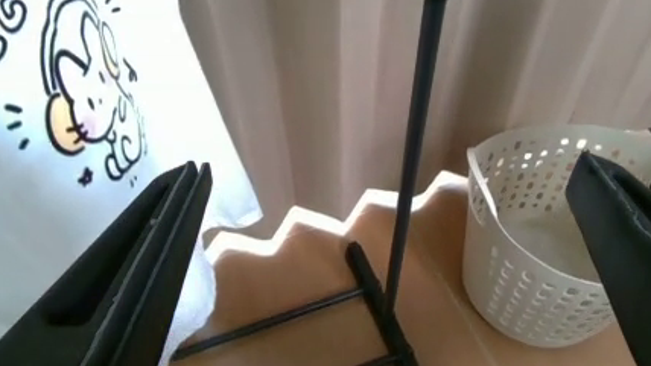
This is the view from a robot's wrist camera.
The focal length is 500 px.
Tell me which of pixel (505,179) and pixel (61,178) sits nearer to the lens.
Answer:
pixel (61,178)
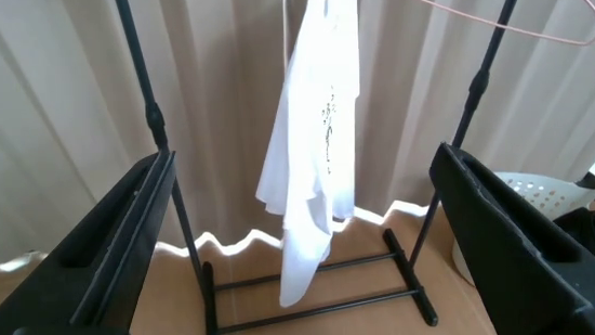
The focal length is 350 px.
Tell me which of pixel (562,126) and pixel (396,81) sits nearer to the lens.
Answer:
pixel (396,81)
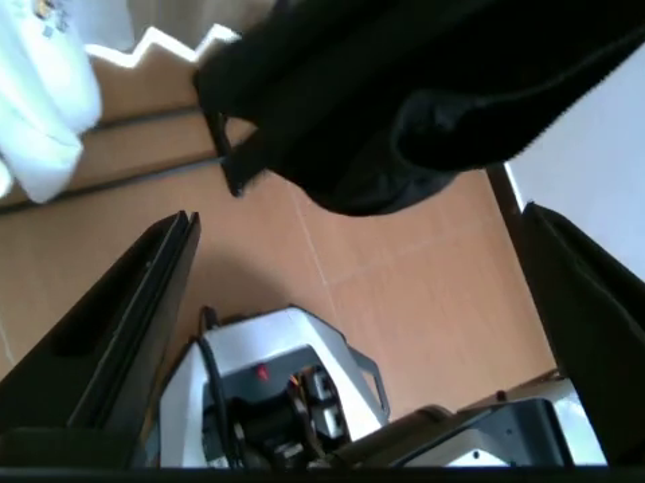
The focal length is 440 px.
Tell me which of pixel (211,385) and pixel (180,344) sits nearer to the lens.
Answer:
pixel (211,385)
